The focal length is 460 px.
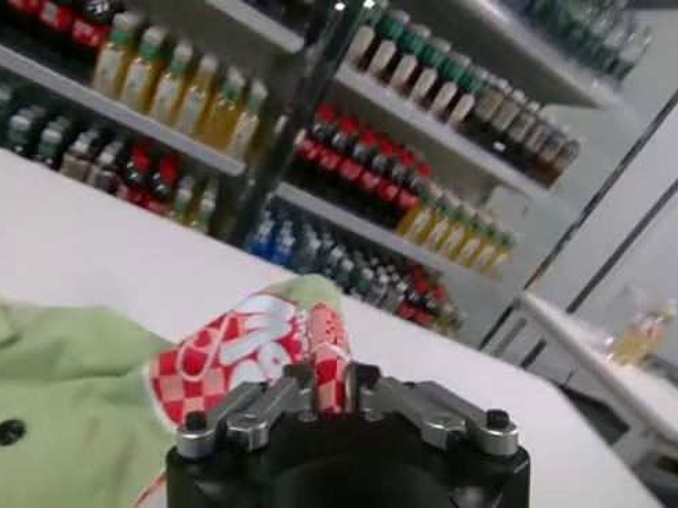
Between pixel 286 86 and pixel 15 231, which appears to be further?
pixel 286 86

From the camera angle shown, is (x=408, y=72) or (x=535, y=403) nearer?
(x=535, y=403)

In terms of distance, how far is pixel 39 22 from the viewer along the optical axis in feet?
3.276

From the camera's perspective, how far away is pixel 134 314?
377mm

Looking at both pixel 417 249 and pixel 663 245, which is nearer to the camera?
pixel 417 249

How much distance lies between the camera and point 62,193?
0.470 meters

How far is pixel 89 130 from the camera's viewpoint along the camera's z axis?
1.247 meters

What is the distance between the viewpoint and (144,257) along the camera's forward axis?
1.496 ft

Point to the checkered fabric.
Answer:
[234, 352]

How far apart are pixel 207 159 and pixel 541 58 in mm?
998

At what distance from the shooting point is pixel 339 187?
4.528ft

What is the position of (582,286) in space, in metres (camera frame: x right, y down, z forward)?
(1.334, 0.181, 2.610)

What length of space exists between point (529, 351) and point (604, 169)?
1554 mm

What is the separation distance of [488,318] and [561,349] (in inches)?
14.33

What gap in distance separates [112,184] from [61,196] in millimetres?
797

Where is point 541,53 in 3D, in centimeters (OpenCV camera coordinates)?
(57.5, -57.2, 134.8)

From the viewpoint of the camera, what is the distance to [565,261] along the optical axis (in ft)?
8.258

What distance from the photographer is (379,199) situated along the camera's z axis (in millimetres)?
1424
